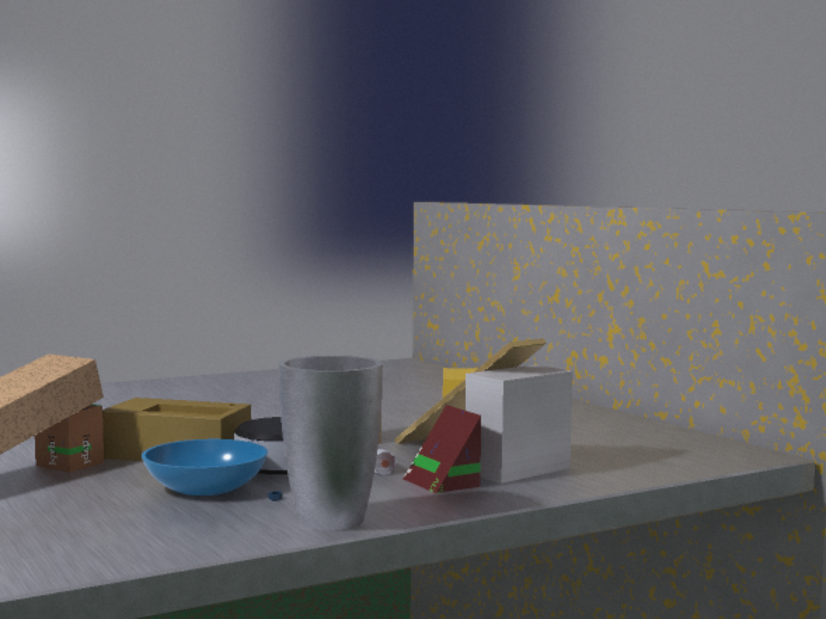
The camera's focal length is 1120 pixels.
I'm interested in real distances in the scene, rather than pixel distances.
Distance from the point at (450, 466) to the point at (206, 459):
8.3 in
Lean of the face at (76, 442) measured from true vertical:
0 degrees
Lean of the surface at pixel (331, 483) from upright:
9 degrees
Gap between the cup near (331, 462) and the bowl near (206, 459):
2.2 in
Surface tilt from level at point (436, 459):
54 degrees
